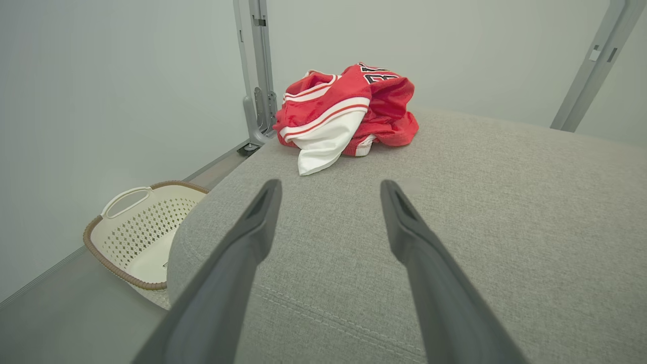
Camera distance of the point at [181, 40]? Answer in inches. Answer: around 23.5 inches
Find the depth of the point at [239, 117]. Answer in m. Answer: around 0.857 meters
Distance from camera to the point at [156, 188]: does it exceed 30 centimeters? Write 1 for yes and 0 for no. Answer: 1
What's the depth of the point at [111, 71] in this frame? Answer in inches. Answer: around 19.0 inches
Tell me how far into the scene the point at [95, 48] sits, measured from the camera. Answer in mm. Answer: around 446 millimeters
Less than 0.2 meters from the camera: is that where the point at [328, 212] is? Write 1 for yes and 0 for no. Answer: 0
